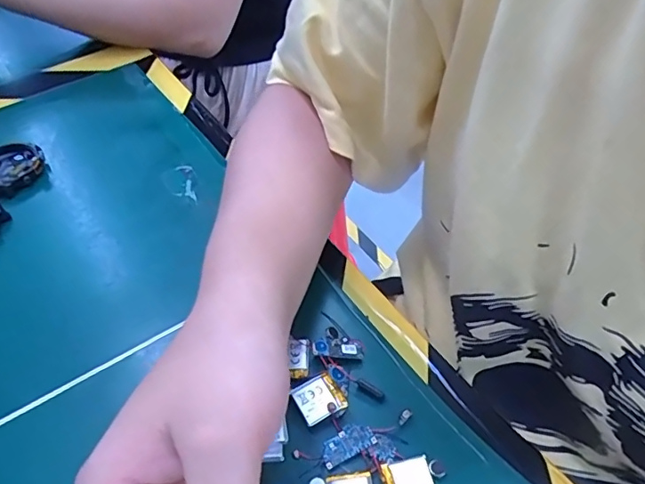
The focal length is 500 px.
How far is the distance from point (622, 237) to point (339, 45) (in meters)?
0.171

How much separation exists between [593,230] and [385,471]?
145mm

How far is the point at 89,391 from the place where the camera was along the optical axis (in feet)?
0.873

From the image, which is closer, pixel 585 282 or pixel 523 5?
pixel 523 5

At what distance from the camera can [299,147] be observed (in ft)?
0.965

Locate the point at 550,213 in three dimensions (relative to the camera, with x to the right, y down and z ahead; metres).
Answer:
(0.104, -0.012, 0.235)

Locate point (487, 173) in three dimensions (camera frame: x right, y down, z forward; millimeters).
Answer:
(78, -32, 244)

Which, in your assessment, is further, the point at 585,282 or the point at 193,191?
the point at 193,191

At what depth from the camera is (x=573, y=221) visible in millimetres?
230

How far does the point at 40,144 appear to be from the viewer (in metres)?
0.397

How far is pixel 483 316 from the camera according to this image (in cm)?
27.3

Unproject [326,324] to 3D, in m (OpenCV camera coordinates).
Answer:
(0.002, 0.048, 0.290)

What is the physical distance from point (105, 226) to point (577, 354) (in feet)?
0.997

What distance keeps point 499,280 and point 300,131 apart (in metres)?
0.142

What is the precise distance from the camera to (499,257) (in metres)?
0.255

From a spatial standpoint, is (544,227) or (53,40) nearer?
(544,227)

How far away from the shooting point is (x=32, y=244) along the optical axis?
0.340m

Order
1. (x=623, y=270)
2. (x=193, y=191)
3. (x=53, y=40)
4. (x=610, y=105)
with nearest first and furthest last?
(x=610, y=105) → (x=623, y=270) → (x=193, y=191) → (x=53, y=40)

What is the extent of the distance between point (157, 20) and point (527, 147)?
0.378m

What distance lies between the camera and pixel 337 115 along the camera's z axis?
29.5 cm

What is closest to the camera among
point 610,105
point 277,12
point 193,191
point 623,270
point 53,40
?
point 610,105

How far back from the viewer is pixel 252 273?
0.208 metres

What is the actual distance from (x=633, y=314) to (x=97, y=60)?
49.1 centimetres
